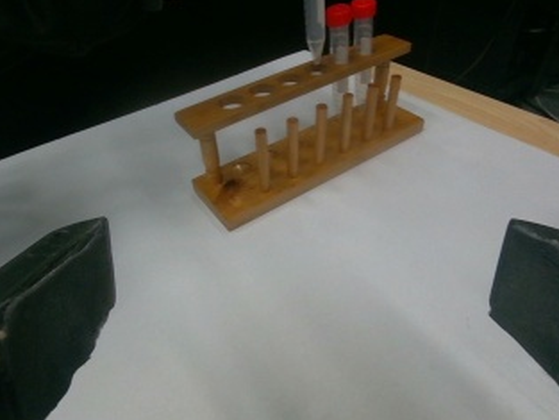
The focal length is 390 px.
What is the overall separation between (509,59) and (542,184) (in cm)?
133.8

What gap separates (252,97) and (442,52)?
1.38m

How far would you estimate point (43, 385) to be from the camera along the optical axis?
0.06 metres

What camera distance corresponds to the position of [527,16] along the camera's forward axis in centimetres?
134.9

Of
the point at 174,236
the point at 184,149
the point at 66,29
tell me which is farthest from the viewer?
the point at 184,149

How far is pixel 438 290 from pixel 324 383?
0.11 meters

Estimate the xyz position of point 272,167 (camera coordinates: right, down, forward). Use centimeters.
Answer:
(-0.7, -4.0, 36.1)

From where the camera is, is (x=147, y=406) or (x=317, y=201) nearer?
(x=147, y=406)

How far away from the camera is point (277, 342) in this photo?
0.823ft

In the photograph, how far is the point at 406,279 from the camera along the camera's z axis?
282mm

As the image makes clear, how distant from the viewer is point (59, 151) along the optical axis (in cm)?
43.0

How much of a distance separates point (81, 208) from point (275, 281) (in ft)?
0.67

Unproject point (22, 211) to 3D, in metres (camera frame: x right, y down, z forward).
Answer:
(-0.244, 0.002, 0.355)

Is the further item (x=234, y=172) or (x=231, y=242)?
(x=234, y=172)

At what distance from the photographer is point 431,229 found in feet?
1.04

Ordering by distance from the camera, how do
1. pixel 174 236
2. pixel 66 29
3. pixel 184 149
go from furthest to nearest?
1. pixel 184 149
2. pixel 174 236
3. pixel 66 29

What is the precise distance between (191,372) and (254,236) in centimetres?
11.9

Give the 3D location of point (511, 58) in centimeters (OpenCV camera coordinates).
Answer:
(83.7, -54.9, 143.4)

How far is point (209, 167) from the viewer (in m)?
0.33

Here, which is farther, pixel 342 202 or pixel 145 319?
pixel 342 202

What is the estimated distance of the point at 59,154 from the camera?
1.398ft

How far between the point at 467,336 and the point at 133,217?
277 mm

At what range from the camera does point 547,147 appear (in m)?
0.42
